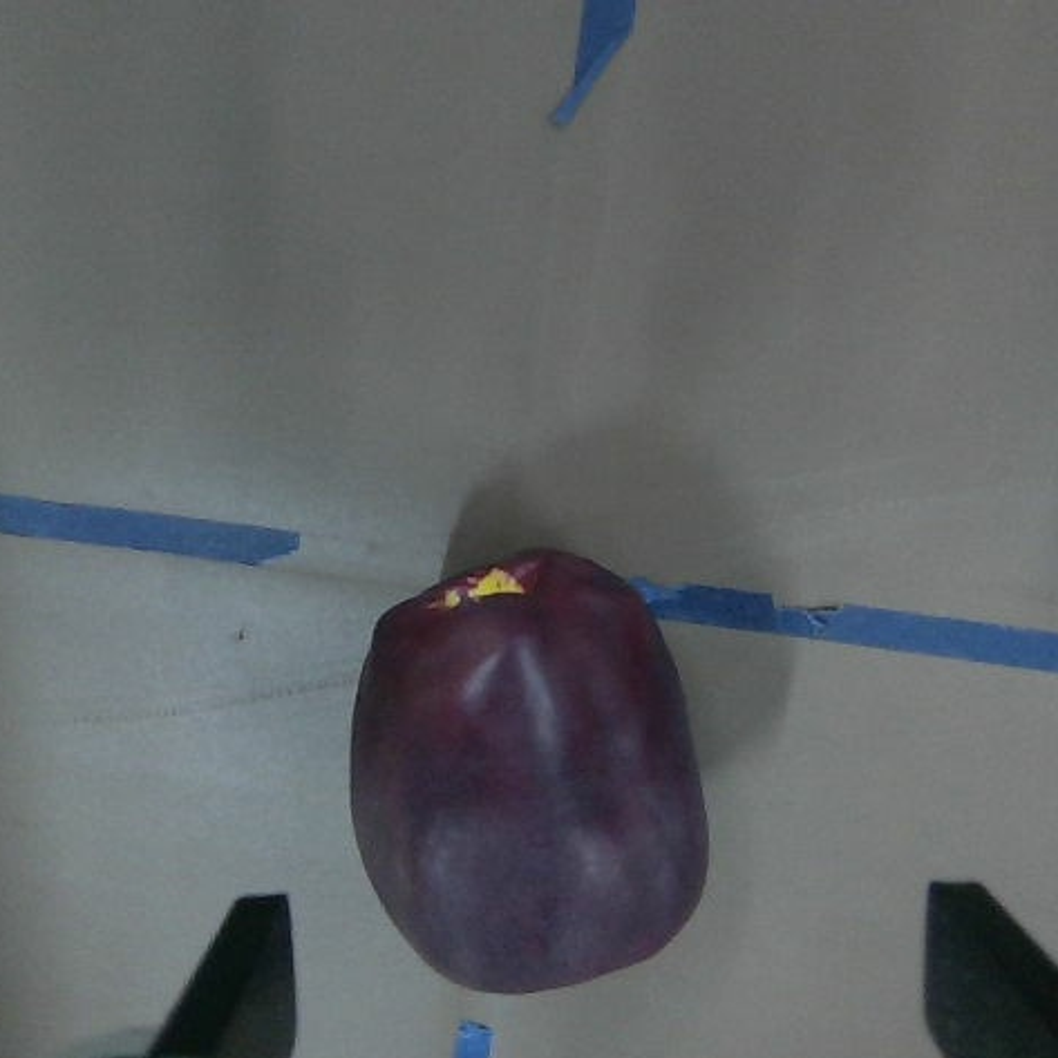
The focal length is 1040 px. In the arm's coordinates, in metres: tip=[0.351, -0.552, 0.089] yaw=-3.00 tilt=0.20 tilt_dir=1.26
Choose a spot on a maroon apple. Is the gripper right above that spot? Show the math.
Maroon apple: at (529, 806)
Where the gripper would land: (606, 793)
Error right in the image ~ -0.014 m
Error up in the image ~ -0.002 m
Image right, in the arm's axes = (cos(yaw), sin(yaw)) = (cos(-3.00), sin(-3.00)) = (-0.990, -0.141)
Image up, in the arm's axes = (-sin(yaw), cos(yaw)) = (0.141, -0.990)
Move = error right * image right + error up * image up = -0.014 * (-0.990, -0.141) + (-0.002) * (0.141, -0.990) = (0.014, 0.004) m
New position = tip + move = (0.351, -0.552) + (0.014, 0.004) = (0.365, -0.548) m
Distance to move = sqrt(0.014**2 + 0.004**2) = 0.015 m
Lined up (within 0.02 m)? 0.015 < 0.02, so yes
